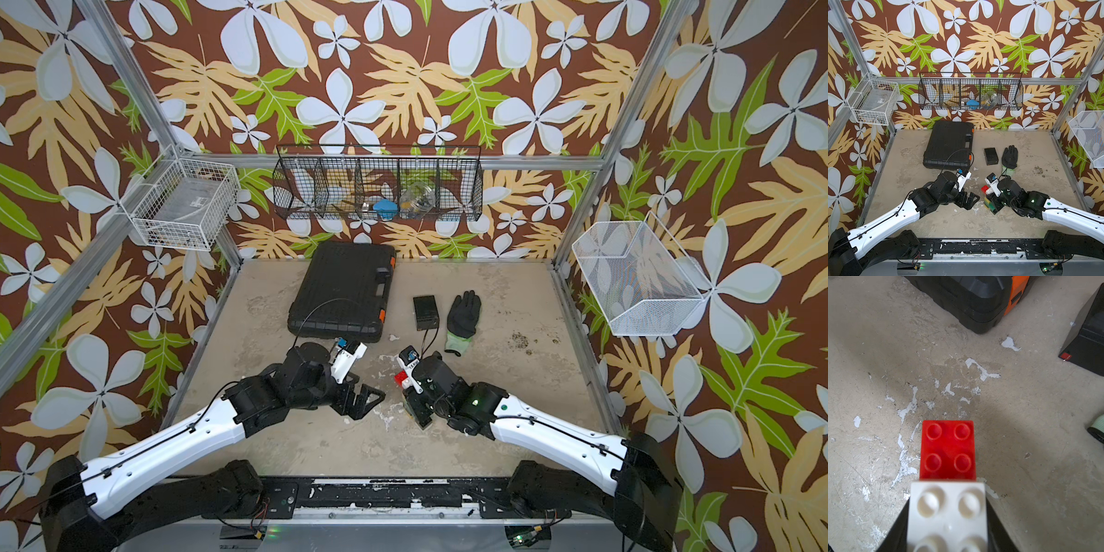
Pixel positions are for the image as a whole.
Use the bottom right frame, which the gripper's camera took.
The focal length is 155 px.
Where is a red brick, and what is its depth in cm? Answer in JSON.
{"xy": [947, 450], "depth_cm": 8.9}
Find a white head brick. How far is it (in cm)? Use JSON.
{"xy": [947, 505], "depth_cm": 6.5}
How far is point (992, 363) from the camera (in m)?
0.25
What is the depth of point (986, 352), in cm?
25.9
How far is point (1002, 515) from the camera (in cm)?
19.6
